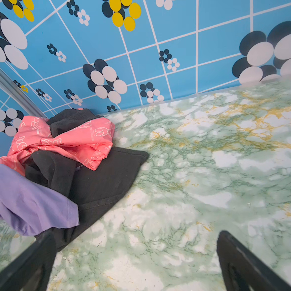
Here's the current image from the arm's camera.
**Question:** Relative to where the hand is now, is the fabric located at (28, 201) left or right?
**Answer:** Measured against the claw, the fabric located at (28, 201) lies left.

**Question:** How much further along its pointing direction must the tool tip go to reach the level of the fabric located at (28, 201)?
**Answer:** The remaining forward travel before the fingers are even with the fabric located at (28, 201) is 21.5 cm.

